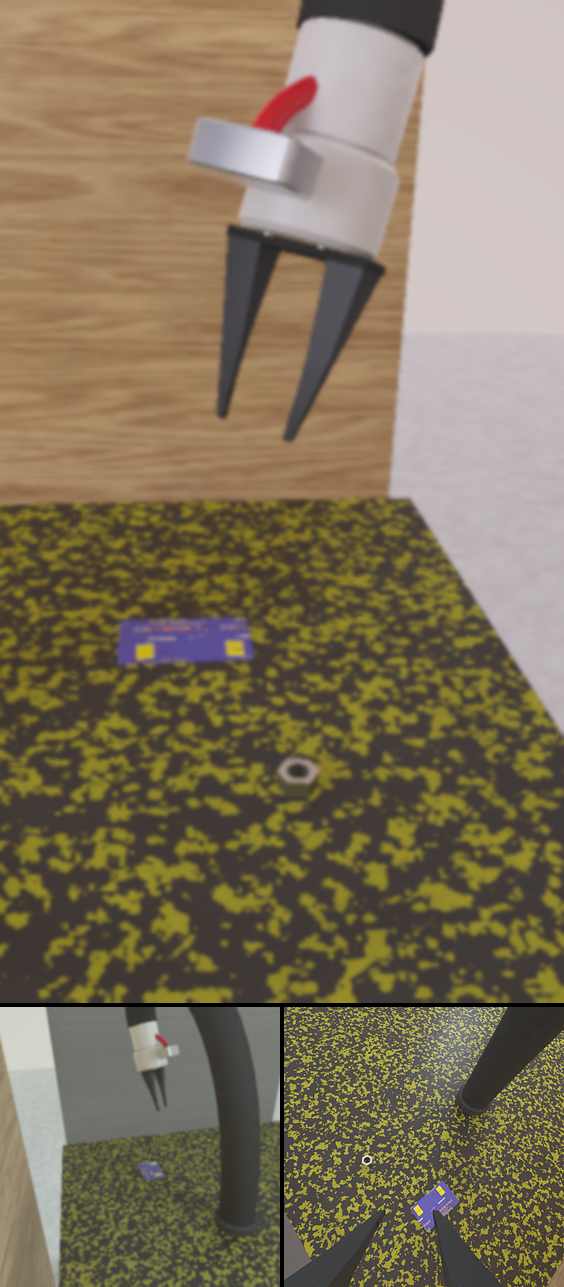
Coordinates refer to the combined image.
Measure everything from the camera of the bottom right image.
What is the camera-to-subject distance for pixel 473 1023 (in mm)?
466

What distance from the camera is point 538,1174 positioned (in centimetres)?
32.3

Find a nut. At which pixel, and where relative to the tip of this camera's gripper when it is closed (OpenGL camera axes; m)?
(365, 1158), offset (-0.106, 0.034, -0.161)

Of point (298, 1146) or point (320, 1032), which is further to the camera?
point (320, 1032)

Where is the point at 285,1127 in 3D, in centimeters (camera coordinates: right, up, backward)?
(-28.6, 4.0, -28.7)

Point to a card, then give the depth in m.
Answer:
(434,1201), 0.276 m

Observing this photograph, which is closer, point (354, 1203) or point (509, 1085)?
point (354, 1203)

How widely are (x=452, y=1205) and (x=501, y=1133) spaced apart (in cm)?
21.4

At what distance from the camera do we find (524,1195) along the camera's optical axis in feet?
0.996

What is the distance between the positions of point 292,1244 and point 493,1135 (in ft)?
3.097

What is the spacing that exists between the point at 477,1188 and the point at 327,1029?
568mm

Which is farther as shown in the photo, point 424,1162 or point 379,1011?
point 379,1011

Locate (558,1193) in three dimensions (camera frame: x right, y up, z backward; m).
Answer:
(0.306, -0.106, -0.314)

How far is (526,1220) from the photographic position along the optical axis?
288 millimetres

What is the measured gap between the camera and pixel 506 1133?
0.347 meters

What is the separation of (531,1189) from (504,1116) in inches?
7.33

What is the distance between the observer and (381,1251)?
0.241 meters

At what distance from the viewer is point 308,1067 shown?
337 mm

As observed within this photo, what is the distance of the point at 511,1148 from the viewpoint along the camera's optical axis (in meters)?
0.335
